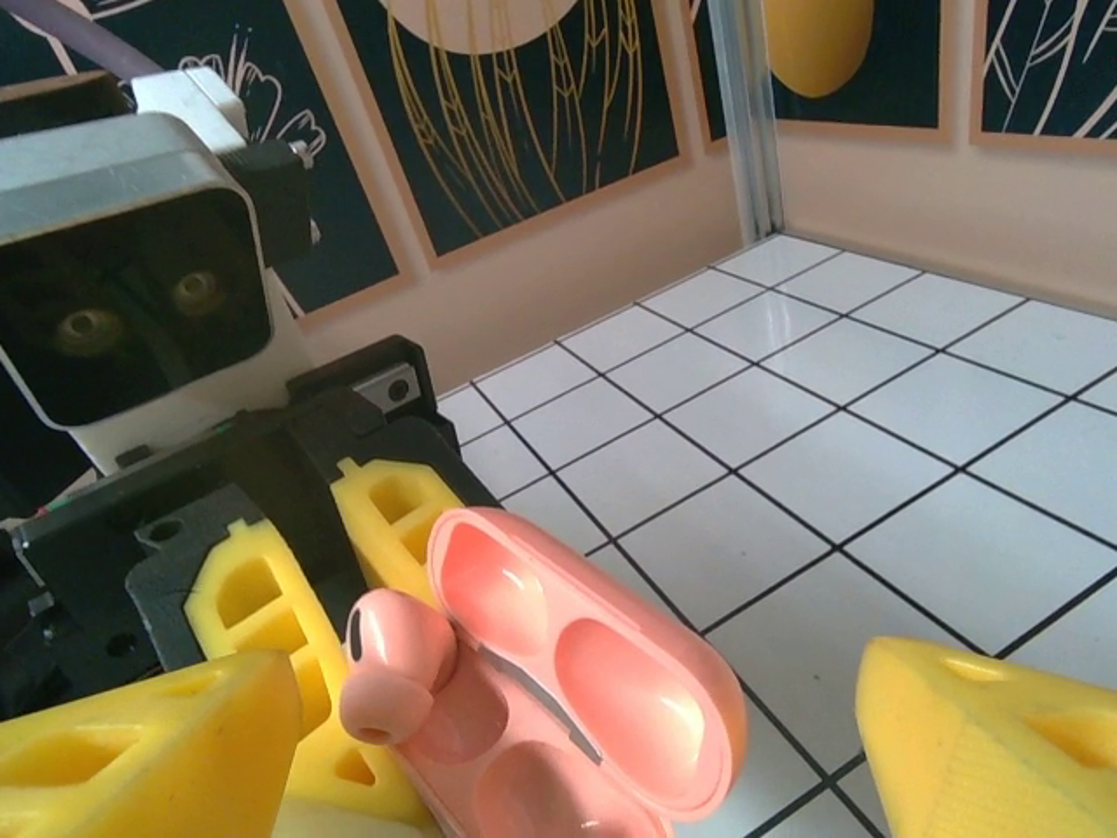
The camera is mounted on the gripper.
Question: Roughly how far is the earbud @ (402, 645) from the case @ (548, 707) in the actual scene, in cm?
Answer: I'd say 2.3 centimetres.

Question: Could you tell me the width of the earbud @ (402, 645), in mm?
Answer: Around 15 millimetres across.

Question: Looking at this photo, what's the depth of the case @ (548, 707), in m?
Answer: I'd estimate 0.097 metres.

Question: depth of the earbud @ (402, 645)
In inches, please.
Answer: Its depth is about 3.9 inches.

